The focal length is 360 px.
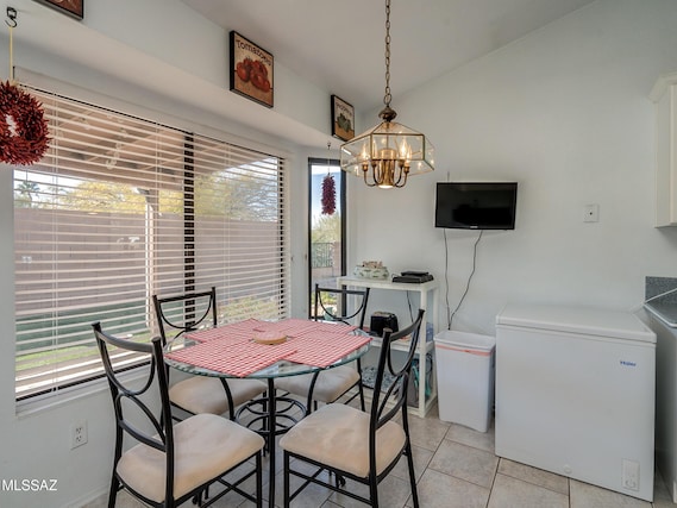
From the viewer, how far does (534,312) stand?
2.29 metres

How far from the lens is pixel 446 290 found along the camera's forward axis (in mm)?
3020

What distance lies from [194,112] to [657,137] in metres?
2.92

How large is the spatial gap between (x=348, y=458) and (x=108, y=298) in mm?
1513

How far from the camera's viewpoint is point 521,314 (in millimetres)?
2225

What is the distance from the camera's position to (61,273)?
174cm

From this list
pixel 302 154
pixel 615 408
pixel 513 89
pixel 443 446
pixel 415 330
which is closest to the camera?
pixel 415 330

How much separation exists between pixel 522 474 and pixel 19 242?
2.84m

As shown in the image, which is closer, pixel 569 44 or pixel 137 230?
pixel 137 230

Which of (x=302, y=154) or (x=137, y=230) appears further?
(x=302, y=154)

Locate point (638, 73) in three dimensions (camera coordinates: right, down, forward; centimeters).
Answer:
(193, -117, 232)

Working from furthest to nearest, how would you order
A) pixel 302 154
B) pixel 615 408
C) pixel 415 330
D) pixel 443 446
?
pixel 302 154 → pixel 443 446 → pixel 615 408 → pixel 415 330

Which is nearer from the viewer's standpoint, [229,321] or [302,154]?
[229,321]

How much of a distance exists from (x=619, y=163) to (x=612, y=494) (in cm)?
196

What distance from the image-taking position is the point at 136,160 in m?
2.07

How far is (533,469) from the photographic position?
2.07 meters

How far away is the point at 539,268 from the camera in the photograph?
8.69ft

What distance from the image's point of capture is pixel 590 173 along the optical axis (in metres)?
2.47

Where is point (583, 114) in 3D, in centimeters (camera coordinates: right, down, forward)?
(169, -96, 248)

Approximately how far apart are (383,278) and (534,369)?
48.6 inches

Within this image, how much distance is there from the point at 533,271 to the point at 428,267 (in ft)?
2.61

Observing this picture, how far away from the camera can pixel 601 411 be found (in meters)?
1.90

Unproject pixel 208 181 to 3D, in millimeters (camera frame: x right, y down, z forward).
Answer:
(-914, -511, 2505)
